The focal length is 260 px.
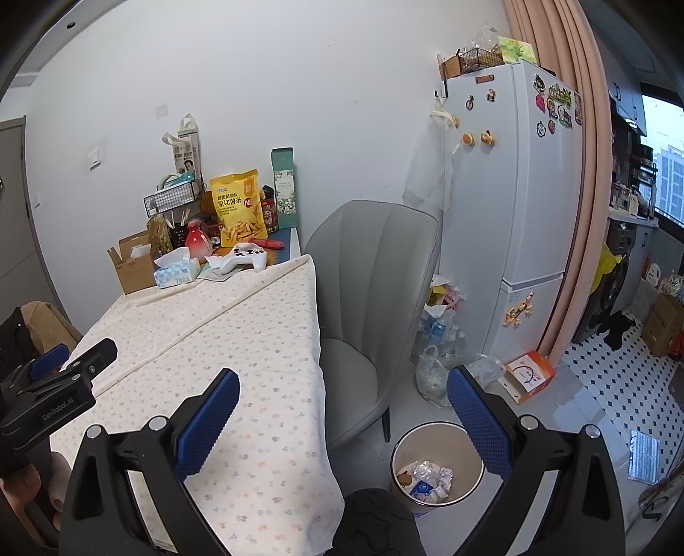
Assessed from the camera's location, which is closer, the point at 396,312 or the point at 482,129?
the point at 396,312

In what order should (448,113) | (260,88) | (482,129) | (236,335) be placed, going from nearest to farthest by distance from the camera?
(236,335) < (482,129) < (260,88) < (448,113)

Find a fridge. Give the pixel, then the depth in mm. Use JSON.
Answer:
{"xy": [522, 214], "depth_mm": 730}

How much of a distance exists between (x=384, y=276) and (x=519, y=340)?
34.41 inches

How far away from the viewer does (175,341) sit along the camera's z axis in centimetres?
47.0

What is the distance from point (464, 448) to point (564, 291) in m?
0.943

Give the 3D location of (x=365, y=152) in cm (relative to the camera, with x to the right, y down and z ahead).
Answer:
(10.7, -64.0, 107.0)

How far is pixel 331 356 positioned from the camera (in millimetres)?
843

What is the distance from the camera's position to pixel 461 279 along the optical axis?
1198mm

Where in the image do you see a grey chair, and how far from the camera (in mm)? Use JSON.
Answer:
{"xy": [372, 300], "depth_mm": 763}

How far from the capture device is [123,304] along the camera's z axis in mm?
586

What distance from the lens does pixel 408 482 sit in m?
0.656

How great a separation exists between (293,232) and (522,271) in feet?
3.086

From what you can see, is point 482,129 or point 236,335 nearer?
point 236,335

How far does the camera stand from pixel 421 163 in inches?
43.10

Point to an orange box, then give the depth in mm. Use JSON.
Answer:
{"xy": [530, 377], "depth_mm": 1003}

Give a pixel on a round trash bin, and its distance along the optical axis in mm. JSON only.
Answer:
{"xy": [436, 432], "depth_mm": 622}

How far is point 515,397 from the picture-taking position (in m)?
1.034

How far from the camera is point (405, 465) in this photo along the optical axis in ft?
2.309

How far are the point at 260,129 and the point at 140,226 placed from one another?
76.0 cm

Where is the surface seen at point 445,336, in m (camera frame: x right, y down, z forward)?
(0.481, 0.199, 1.143)
